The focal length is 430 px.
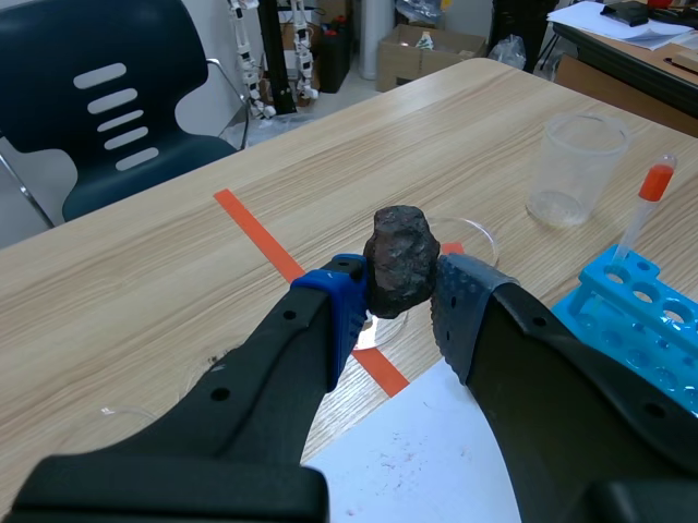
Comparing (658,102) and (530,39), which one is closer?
(658,102)

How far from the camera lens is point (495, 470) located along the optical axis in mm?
291

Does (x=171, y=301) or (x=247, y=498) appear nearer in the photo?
(x=247, y=498)

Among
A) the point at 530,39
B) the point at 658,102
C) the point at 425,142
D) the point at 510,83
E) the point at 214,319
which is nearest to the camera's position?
the point at 214,319

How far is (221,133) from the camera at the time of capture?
189.7 cm

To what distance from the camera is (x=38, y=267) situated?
43.5 centimetres

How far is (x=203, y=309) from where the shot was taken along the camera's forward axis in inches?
15.43

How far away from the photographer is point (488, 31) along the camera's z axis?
2157 millimetres

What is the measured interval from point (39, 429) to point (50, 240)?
22.9 cm

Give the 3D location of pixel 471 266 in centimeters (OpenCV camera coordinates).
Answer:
(3.6, -0.1, 13.0)

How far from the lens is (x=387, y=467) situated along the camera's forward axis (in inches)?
11.58

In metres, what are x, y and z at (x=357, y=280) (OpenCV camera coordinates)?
(0.001, 0.004, 0.135)

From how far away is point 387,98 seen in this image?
64.6 cm

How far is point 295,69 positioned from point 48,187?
1.196 m

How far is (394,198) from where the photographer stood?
0.491 m

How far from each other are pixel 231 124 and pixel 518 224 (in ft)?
5.819

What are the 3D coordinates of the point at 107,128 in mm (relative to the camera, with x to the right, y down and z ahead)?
(-566, -326, 978)

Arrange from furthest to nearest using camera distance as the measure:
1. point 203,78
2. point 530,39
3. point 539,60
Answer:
point 539,60
point 530,39
point 203,78

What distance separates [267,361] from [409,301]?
0.222 feet

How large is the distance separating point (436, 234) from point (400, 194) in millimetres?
76

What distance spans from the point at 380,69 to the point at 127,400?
2151 mm

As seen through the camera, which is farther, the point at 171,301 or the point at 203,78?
the point at 203,78

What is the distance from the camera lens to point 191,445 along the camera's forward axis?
0.217ft
